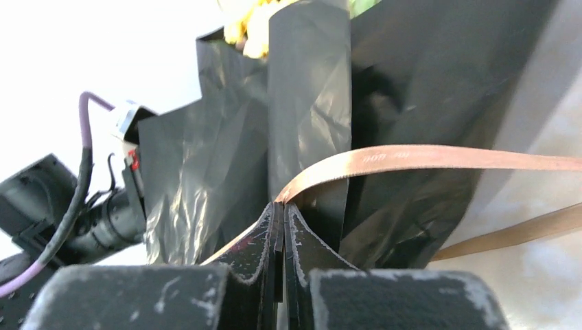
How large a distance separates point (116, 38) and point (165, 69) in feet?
0.250

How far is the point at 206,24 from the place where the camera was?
47.1cm

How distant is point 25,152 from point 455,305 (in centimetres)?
57.9

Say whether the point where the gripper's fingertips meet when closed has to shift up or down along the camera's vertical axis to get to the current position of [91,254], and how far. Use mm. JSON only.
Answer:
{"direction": "down", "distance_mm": 62}

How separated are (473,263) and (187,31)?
1.589ft

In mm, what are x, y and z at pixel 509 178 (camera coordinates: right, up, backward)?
(111, -6, -149)

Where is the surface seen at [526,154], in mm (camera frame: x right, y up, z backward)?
(115, 6, -144)

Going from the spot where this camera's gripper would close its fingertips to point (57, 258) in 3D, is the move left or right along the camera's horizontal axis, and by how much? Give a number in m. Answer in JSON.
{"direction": "left", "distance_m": 0.213}

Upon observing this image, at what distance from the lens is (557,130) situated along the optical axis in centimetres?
13.6

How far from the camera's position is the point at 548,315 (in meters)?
0.133

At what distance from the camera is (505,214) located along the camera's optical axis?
14.9 cm

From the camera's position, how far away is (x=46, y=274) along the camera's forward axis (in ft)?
0.877

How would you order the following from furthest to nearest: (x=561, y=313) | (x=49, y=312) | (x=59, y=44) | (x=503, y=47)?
(x=59, y=44)
(x=503, y=47)
(x=561, y=313)
(x=49, y=312)

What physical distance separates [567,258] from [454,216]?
4.9 cm

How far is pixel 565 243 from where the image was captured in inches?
5.13

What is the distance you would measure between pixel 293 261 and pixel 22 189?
0.996ft

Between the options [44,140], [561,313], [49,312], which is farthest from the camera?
[44,140]

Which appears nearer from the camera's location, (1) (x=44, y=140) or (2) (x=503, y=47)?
(2) (x=503, y=47)

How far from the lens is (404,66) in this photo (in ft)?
0.587

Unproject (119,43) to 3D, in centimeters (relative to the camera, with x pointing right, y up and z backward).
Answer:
(-25.2, 18.0, -42.9)

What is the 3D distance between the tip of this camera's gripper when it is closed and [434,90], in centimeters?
11.1

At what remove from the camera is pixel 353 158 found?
131 millimetres

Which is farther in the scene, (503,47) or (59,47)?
(59,47)

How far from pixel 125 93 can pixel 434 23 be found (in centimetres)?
45.1

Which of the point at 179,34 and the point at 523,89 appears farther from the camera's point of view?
the point at 179,34

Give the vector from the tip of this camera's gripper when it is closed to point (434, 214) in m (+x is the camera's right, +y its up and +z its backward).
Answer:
(0.085, -0.007, -0.019)

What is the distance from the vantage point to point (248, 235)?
9.9 cm
